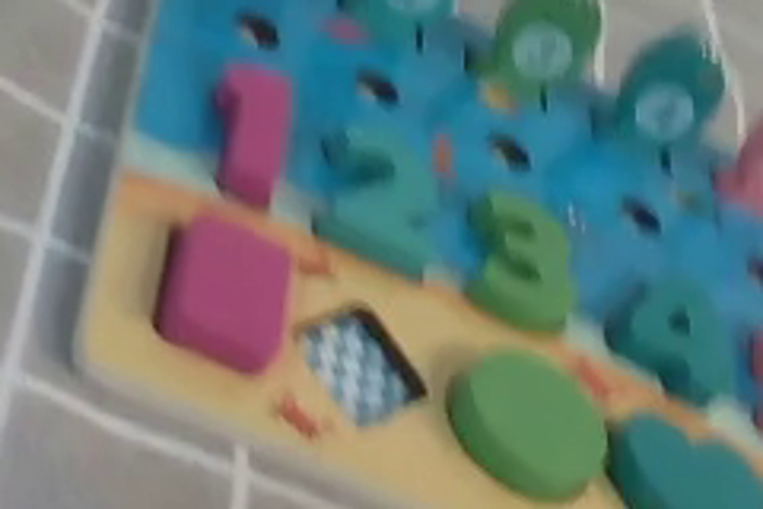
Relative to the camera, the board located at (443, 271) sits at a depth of 0.42m.
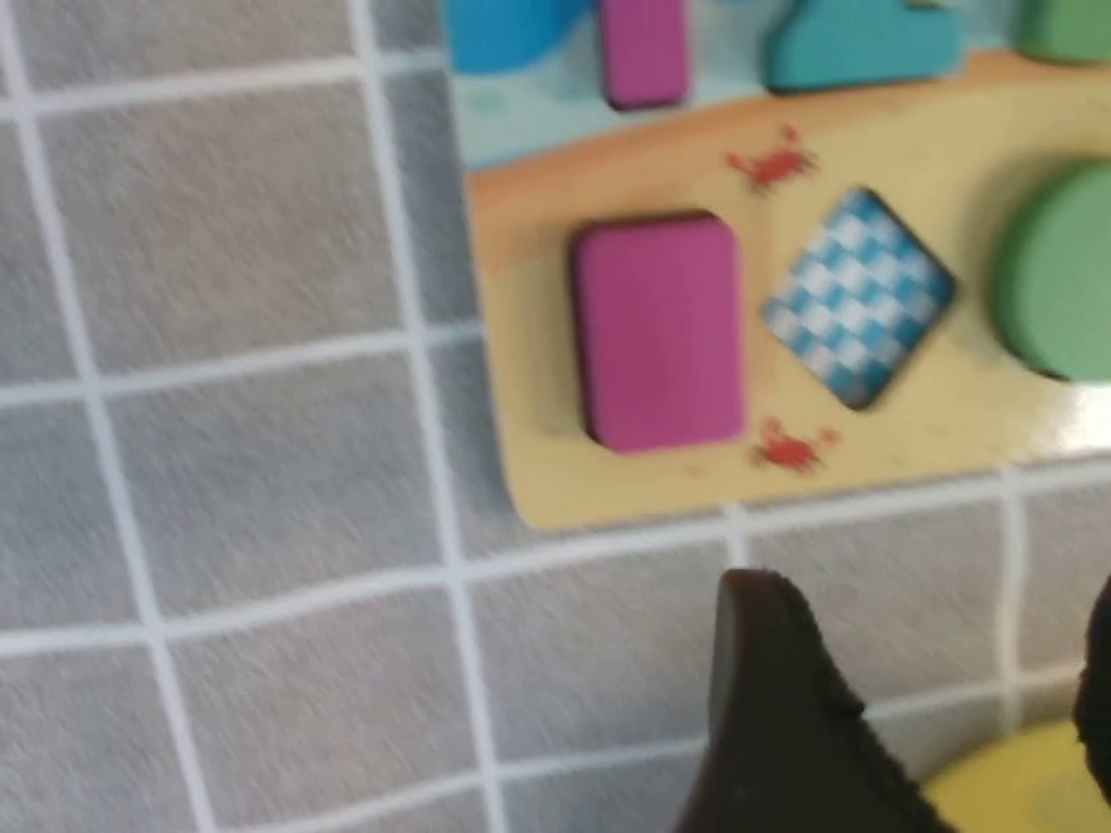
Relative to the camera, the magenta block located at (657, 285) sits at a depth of 0.15m.
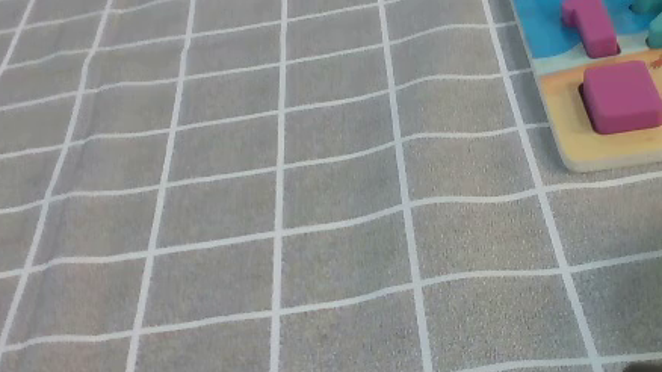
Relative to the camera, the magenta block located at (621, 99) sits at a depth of 0.33m.
